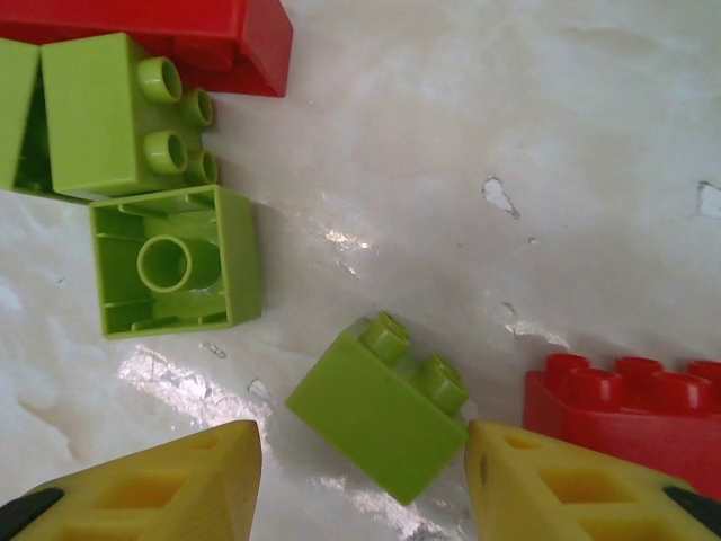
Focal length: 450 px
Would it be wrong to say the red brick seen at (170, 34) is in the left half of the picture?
no
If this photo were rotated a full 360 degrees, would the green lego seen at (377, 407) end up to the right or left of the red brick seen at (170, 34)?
right
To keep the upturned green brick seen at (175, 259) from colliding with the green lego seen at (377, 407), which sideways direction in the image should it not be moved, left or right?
right
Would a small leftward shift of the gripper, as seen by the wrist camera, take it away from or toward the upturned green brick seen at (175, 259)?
toward
